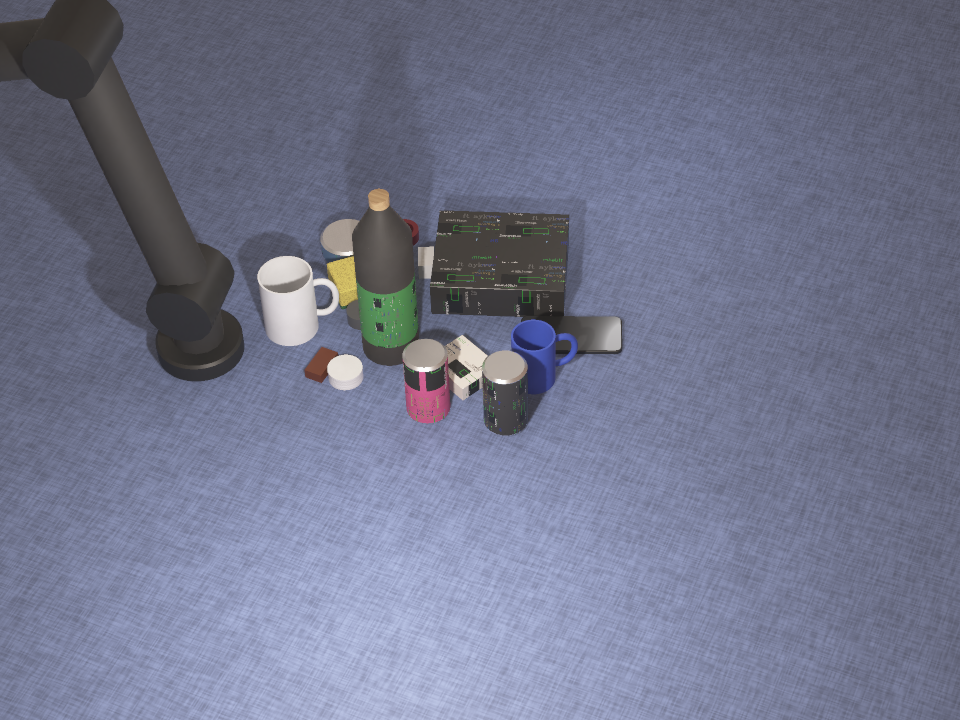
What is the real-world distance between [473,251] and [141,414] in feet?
1.885

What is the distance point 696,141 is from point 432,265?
0.545 m

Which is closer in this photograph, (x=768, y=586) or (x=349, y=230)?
(x=768, y=586)

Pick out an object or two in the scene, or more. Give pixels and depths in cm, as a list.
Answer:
- can [426, 380]: 294.0 cm
- mug [291, 300]: 306.0 cm

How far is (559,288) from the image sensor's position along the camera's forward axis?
3.116 metres

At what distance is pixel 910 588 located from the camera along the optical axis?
278.6cm

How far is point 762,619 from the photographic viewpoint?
108.55 inches

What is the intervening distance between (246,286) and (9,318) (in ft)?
1.228

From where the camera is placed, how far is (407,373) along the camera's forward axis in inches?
116.02

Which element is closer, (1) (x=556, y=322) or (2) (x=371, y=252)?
(2) (x=371, y=252)

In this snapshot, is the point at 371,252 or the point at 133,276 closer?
the point at 371,252

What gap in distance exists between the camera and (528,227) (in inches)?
126.41

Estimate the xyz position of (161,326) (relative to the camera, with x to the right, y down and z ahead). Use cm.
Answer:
(-47.5, -5.0, 302.1)

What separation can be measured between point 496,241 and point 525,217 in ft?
0.234

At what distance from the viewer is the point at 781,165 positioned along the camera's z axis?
3387mm

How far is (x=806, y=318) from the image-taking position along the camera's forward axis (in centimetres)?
314.3

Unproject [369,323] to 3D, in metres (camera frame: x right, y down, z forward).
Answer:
(-0.166, -0.055, 3.041)

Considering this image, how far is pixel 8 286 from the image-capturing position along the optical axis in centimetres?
323.7
